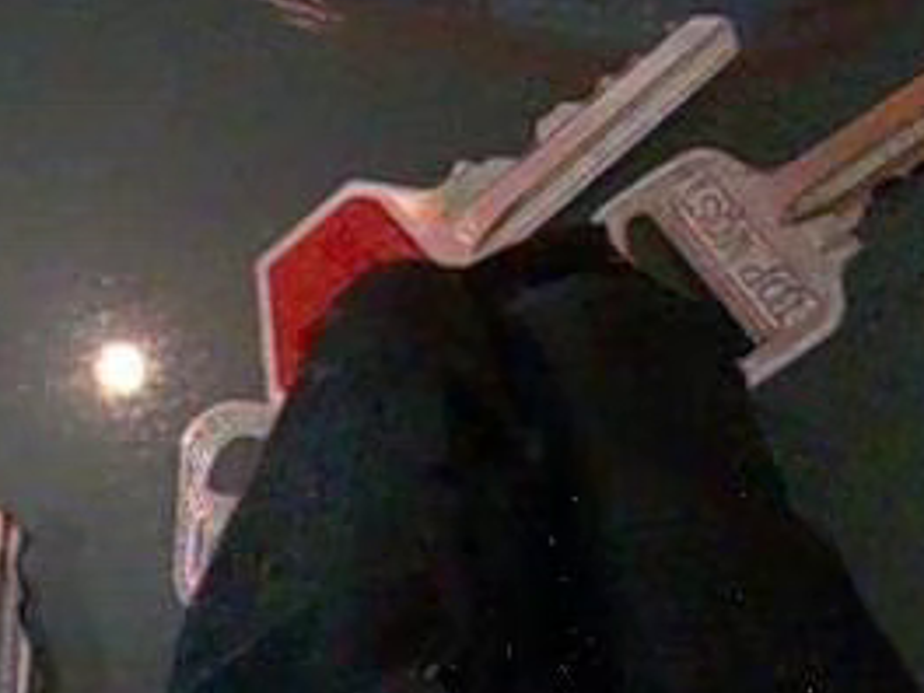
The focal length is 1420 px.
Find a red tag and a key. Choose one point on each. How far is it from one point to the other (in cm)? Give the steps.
Red tag: at (355, 232), depth ≈ 12.3 cm
Key: at (768, 236), depth ≈ 11.0 cm
Gap in the image plane ≈ 3.2 cm
Depth gap = 12.3 - 11.0 = 1.3 cm
Distance = √(gap in the image plane² + depth gap²) = √(3.2² + 1.3²) = 3.5 cm
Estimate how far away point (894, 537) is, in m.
0.114
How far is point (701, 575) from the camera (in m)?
0.065
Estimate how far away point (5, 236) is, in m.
0.128
